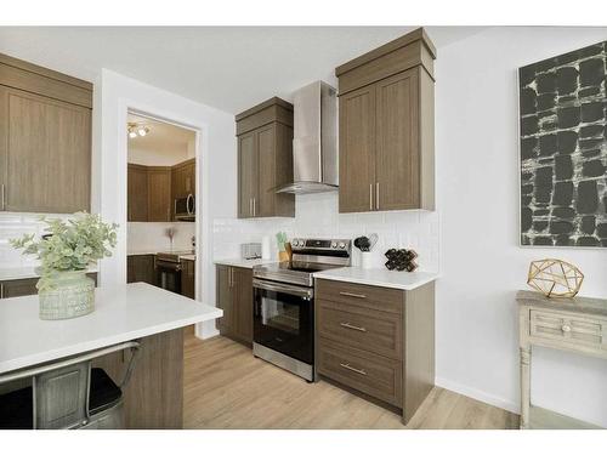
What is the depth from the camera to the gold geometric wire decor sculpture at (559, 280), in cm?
166.2
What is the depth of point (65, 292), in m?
1.080
